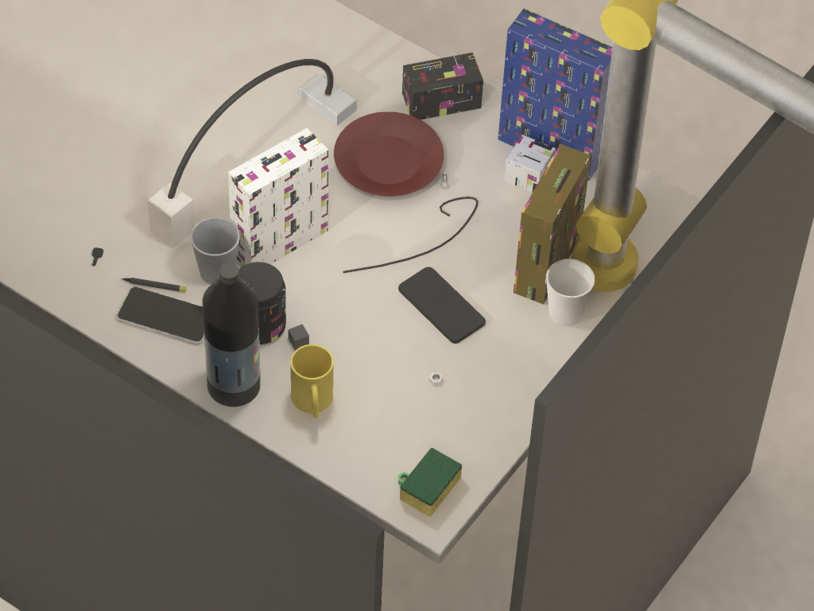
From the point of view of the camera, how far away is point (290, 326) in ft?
14.307

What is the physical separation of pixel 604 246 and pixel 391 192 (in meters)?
0.413

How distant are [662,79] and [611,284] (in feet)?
4.429

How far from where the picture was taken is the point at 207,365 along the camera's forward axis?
420.8cm

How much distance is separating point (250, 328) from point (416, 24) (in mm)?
1768

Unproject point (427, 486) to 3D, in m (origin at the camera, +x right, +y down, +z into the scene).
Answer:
(0.032, 0.288, 4.134)

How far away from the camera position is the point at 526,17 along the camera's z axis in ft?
14.446

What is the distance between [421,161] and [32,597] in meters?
1.069

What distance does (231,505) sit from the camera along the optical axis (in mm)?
3964

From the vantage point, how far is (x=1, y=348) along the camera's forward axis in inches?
160.91

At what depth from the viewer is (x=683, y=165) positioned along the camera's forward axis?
5511mm

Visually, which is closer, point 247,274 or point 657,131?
point 247,274

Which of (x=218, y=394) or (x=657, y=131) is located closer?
(x=218, y=394)

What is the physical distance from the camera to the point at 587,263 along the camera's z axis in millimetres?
4414

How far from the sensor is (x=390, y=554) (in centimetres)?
491.9

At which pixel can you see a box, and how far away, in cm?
(280,198), 431.5 cm

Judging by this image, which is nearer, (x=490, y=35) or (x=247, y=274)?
(x=247, y=274)

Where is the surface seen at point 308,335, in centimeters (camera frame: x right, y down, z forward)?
(-16.5, 5.0, 431.8)
